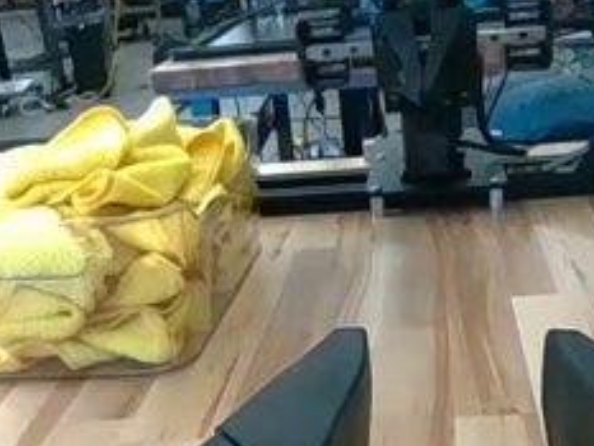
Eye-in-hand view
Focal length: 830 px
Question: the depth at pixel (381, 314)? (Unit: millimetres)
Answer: 556 millimetres

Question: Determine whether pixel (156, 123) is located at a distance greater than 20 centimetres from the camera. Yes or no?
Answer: yes

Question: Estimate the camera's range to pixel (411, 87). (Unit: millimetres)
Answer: 552 millimetres

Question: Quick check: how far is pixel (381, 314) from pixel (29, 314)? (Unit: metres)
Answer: 0.219 metres

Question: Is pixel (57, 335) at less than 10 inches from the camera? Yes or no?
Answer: no

